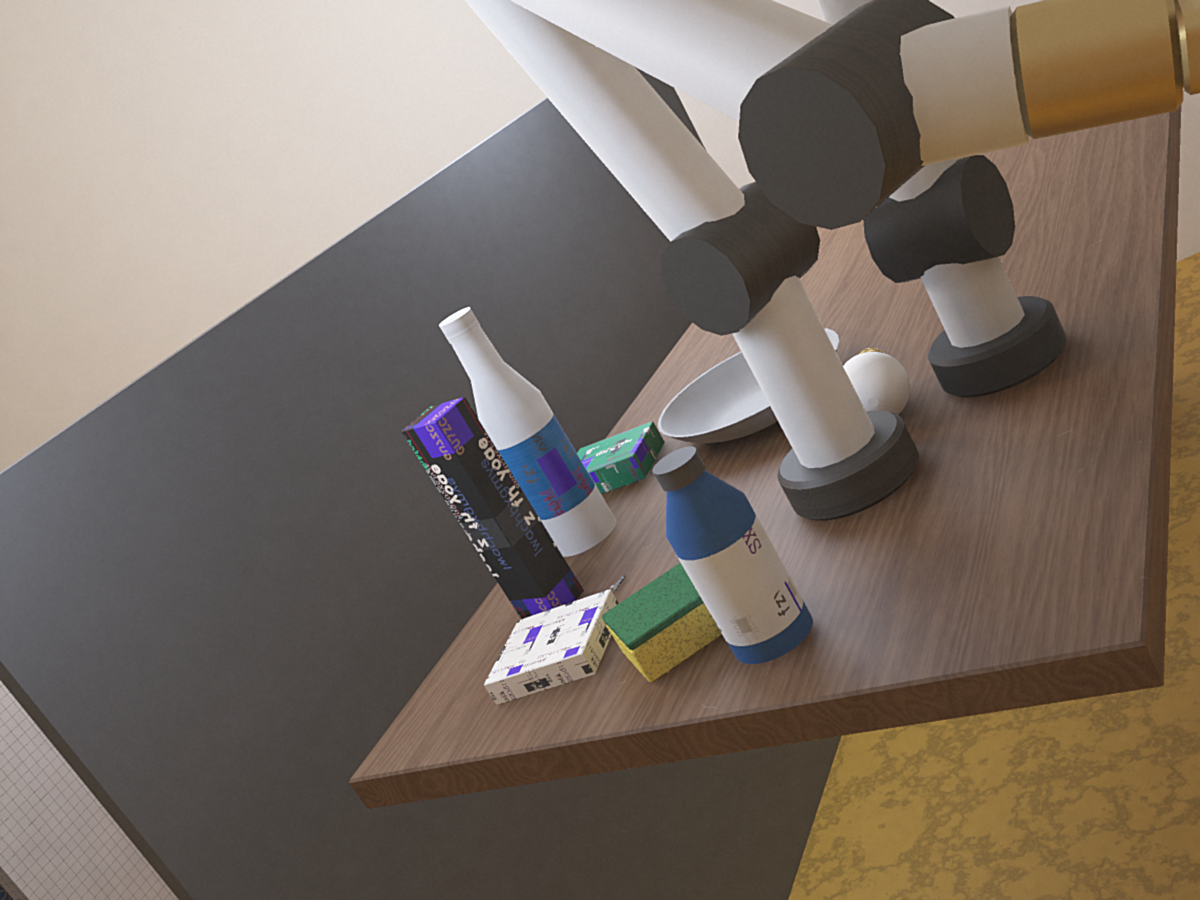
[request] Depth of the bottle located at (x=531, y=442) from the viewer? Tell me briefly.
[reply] Approximately 105.9 cm.
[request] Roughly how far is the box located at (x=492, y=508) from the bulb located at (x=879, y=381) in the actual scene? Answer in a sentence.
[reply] That's roughly 31.8 cm.
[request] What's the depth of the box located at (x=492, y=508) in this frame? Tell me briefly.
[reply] Around 96.4 cm.
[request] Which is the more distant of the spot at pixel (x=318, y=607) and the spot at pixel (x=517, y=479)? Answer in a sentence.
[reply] That would be the spot at pixel (x=318, y=607).
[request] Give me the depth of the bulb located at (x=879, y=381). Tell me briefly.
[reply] About 97.2 cm.
